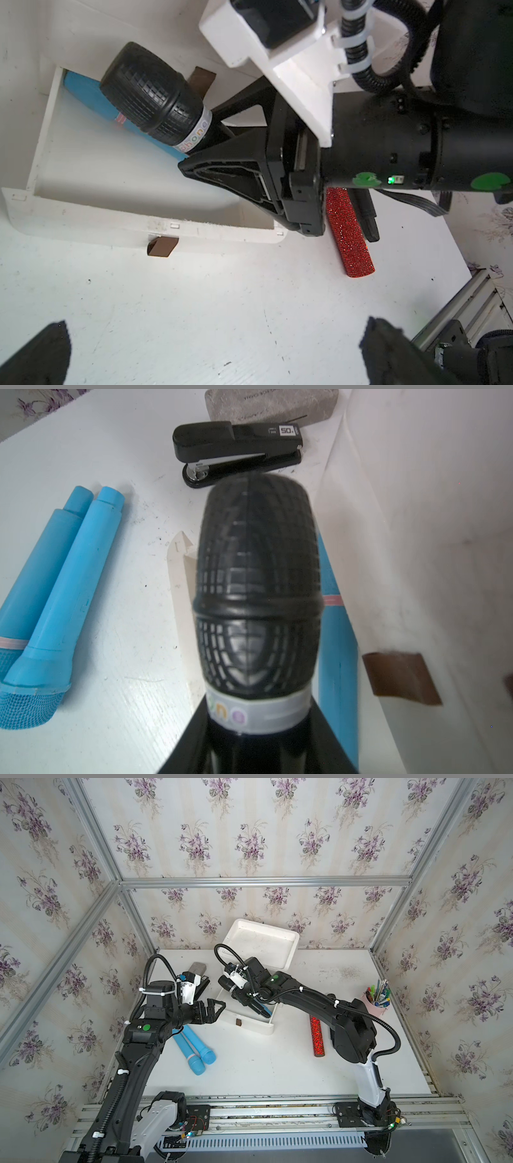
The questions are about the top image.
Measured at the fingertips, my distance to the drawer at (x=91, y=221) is 17.9 cm.
